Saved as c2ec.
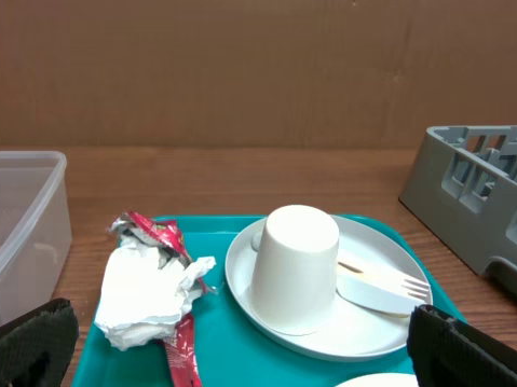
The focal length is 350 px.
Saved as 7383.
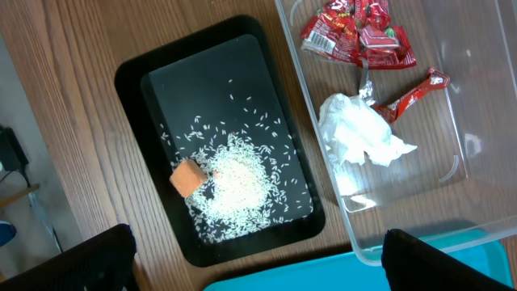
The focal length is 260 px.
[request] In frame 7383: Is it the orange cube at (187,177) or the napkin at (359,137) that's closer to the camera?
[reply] The napkin.
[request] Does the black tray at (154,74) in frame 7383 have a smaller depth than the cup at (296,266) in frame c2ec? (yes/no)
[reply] No.
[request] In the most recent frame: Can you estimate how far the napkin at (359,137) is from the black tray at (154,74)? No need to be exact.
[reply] 26 cm.
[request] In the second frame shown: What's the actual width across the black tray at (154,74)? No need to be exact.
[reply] 19 cm.
